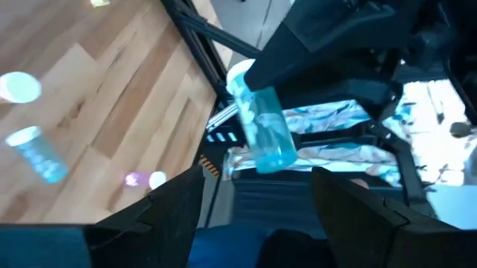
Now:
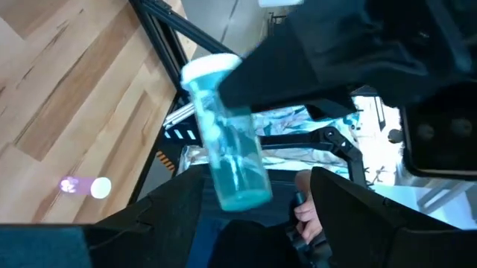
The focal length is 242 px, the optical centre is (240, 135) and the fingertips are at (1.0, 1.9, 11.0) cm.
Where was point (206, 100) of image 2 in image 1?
[245, 96]
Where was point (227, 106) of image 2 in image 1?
[256, 89]
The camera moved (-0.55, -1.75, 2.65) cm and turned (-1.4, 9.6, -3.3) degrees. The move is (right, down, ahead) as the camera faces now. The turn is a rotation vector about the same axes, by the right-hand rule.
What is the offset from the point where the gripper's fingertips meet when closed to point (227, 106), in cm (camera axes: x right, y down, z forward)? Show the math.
Same point in image 1: (256, 89)
Lens distortion: small
Without the rotation = (256, 89) rotated by (1.4, -9.6, 3.3) degrees = (218, 83)
Shift in y = 83 - 106 = -23 px
Pixels from centre = 83 - 135 = -52 px
Depth = (focal length * move down - pixels from centre * move ahead) / shift = (242 * (-1.75) - (-52) * 2.65) / (-23) = (-423.5 - (-137.8)) / (-23) = -285.7 / (-23) = 12.4 cm
Right of the camera = (x - centre x) * depth / focal length = (227 - 240) * 12.4 / 242 = -0.7 cm
Down from the camera = (y - centre y) * depth / focal length = (106 - 135) * 12.4 / 242 = -1.5 cm
Offset = (right, down, depth) - fingertips = (-0.7, -1.5, 12.4) - (1.0, 1.9, 11.0) = (-1.7, -3.4, 1.4) cm
Between the fingers? no
